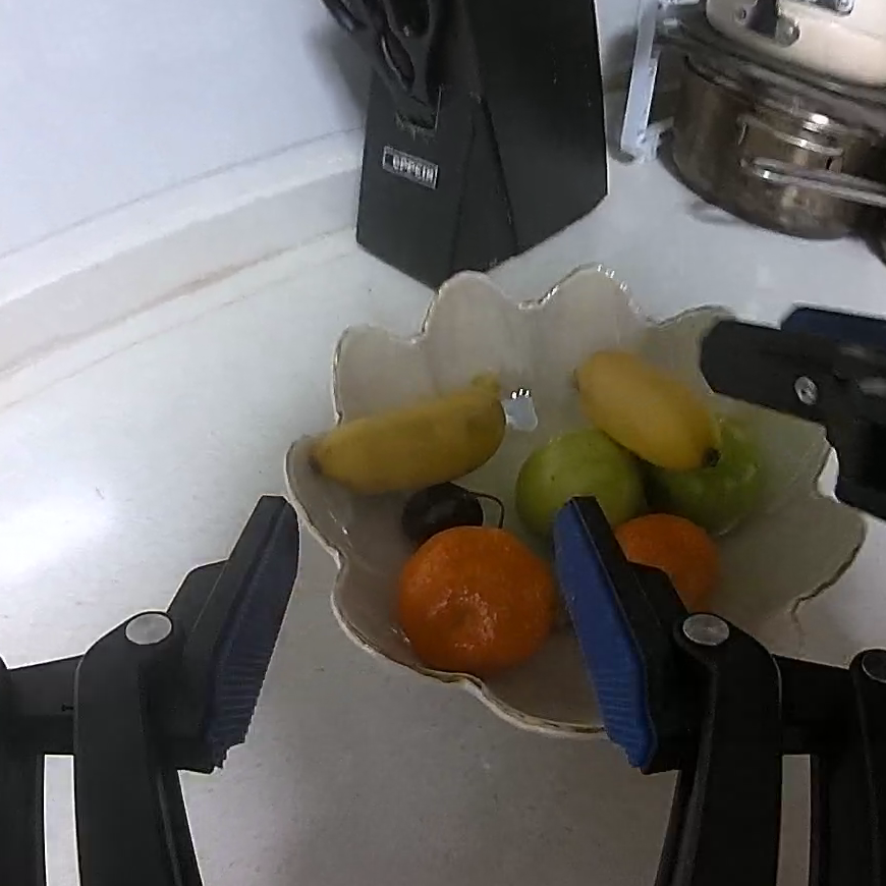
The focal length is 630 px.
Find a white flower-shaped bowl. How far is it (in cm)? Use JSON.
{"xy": [792, 549], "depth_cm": 18.6}
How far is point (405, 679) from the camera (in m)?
0.20
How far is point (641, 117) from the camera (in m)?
0.48
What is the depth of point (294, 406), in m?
0.30
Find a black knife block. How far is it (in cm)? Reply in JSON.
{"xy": [471, 190], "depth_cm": 32.8}
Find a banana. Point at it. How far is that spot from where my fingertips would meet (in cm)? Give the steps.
Where the fingertips would meet: pixel (425, 515), depth ≈ 13.1 cm
Banana: pixel (442, 439), depth ≈ 21.8 cm
Forward = object depth − fingertip depth = 21.8 − 13.1 = 8.7 cm
Right of the fingertips ≈ 0.6 cm
Down from the fingertips ≈ -0.4 cm
Distance = √(forward² + right² + down²) = √(8.7² + 0.6² + (-0.4)²) = 8.7 cm
